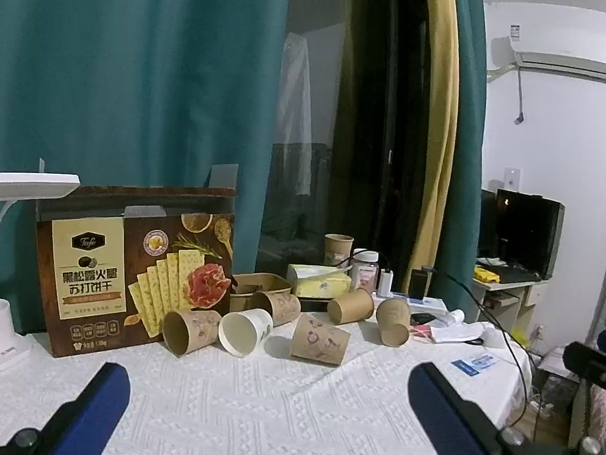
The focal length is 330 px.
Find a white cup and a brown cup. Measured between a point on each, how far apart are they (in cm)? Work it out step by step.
White cup: at (242, 330), depth ≈ 53.2 cm
Brown cup: at (188, 330), depth ≈ 49.0 cm
Gap across the image ≈ 8.0 cm
Depth gap = 53.2 - 49.0 = 4.2 cm
Distance = √(gap across the image² + depth gap²) = √(8.0² + 4.2²) = 9.0 cm
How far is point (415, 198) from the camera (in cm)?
118.8
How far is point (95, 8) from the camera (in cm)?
38.3
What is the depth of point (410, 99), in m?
1.190
